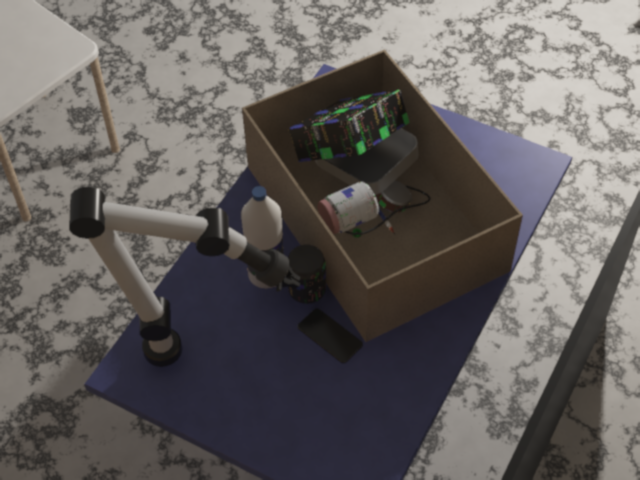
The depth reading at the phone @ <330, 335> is 8.4 ft.
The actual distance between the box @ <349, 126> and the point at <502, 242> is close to 1.4 ft.
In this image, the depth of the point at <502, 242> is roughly 8.4 ft.
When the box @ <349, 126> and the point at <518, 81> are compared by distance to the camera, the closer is the box @ <349, 126>.
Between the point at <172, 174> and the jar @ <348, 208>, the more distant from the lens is the point at <172, 174>.
